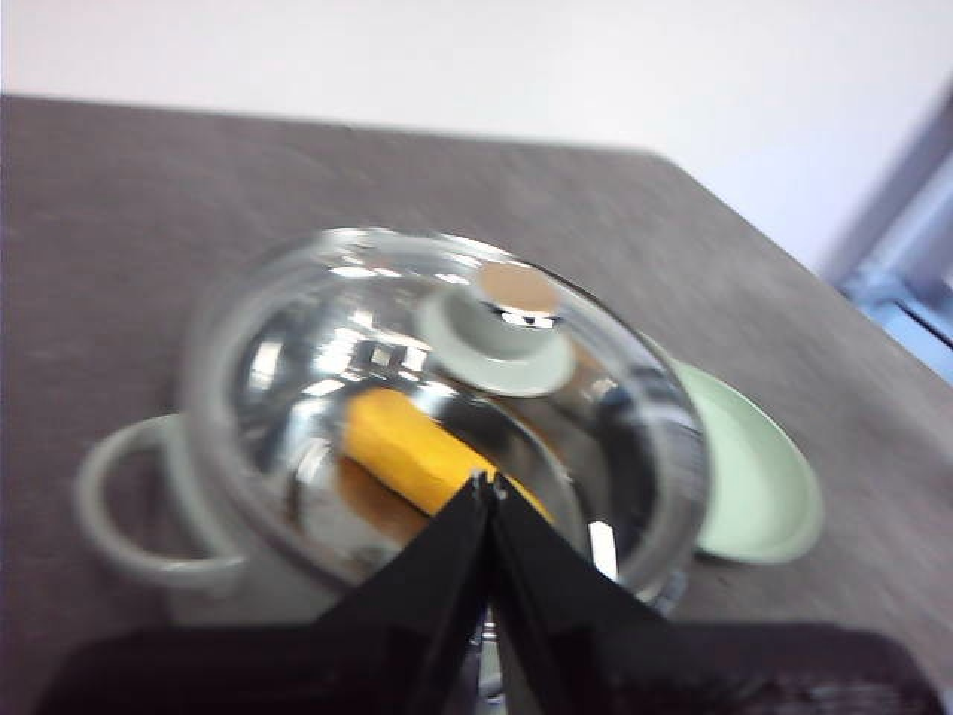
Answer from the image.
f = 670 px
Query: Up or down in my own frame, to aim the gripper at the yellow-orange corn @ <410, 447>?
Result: down
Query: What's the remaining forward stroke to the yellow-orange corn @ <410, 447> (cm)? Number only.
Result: 20.3
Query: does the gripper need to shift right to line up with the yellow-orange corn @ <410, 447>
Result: no
